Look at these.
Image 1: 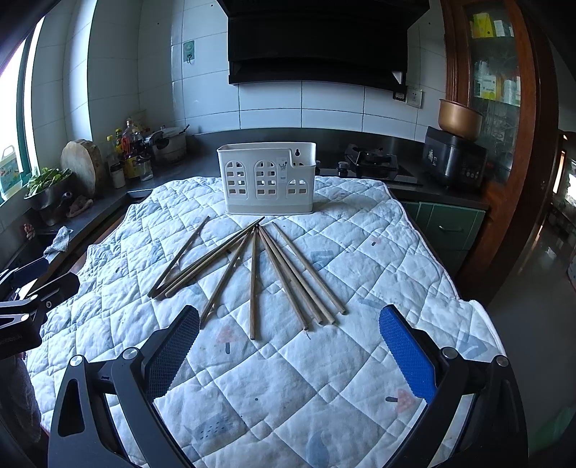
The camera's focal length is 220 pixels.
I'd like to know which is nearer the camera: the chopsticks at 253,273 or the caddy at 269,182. Looks like the chopsticks.
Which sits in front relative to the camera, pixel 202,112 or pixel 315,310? Pixel 315,310 is closer.
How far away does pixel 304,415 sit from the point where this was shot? Close to 16.1 cm.
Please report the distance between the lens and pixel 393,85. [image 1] 80.6 cm, roughly.
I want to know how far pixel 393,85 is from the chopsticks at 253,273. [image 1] 113.8 cm
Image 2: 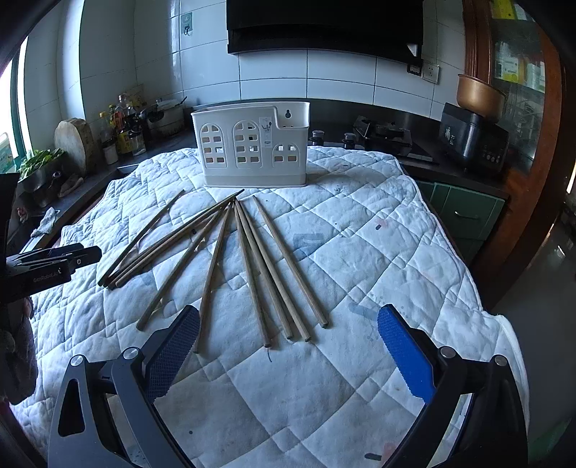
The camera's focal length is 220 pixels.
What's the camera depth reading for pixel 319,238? About 27.3 cm from the camera.
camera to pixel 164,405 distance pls Pixel 164,405 sits about 12.3 cm away.
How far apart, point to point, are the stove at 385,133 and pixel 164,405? 93.3 cm or so.
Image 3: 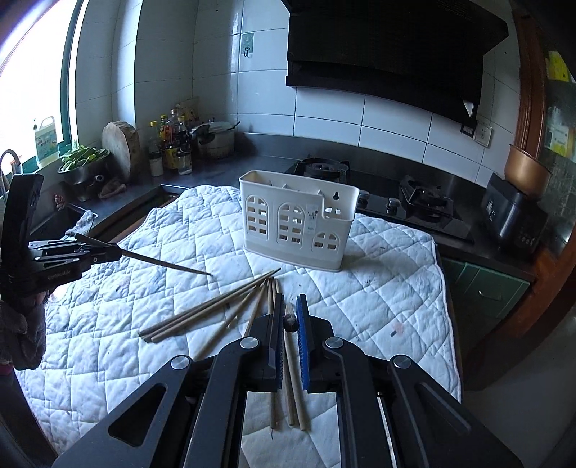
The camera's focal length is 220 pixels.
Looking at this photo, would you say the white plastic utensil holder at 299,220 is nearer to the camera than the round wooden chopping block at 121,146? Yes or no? yes
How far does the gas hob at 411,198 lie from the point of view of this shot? Somewhere near 70.6 cm.
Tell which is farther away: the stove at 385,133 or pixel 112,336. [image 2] The stove at 385,133 lies farther out.
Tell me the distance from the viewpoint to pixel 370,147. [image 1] 105.5 cm, roughly.
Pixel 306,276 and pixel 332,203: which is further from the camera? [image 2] I'd go with pixel 332,203.
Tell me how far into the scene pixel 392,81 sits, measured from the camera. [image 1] Maybe 79.6 cm.
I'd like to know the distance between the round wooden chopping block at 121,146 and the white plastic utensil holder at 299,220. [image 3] ~85.0 cm
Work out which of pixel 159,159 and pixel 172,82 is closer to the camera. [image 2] Pixel 159,159, it seems.
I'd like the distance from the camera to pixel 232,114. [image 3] 104.6 cm or so.
